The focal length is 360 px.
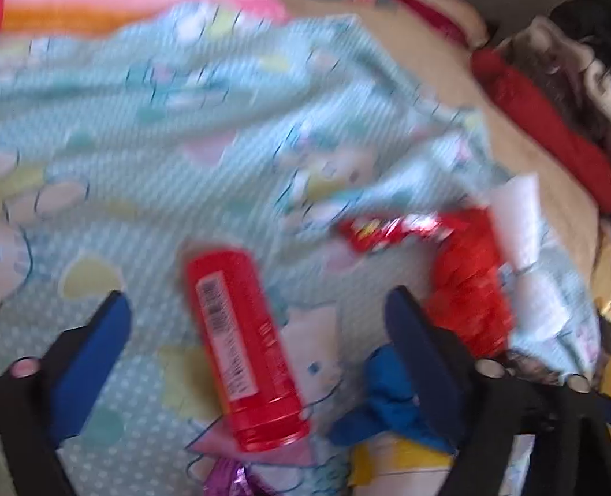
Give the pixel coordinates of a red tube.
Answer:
(244, 350)

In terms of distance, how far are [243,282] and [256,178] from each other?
0.283 ft

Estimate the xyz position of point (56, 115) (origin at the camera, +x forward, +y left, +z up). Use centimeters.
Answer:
(17.8, 16.2, 8.4)

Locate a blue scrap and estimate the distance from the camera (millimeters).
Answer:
(386, 405), 157 millimeters

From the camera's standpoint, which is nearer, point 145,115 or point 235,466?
point 235,466

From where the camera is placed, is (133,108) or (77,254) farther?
(133,108)

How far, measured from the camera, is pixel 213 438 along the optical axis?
0.467 feet

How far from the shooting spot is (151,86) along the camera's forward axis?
218 mm

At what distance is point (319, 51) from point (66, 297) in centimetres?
32.2

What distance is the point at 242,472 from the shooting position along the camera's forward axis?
0.430ft

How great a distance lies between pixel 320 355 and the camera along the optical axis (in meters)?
0.19

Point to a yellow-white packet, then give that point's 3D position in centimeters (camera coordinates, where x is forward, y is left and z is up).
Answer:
[398, 489], at (13.4, -4.7, -11.3)

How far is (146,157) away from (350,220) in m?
0.14

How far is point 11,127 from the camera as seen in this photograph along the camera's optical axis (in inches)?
6.24

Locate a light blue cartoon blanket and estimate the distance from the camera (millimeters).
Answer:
(34, 159), 162 millimeters

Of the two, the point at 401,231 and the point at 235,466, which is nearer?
the point at 235,466

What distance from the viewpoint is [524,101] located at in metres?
0.63

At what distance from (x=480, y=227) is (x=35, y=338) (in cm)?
30.1

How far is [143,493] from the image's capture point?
0.375 feet

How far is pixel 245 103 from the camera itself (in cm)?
25.8

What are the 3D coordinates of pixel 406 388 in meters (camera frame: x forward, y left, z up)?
(0.166, -0.053, -0.072)
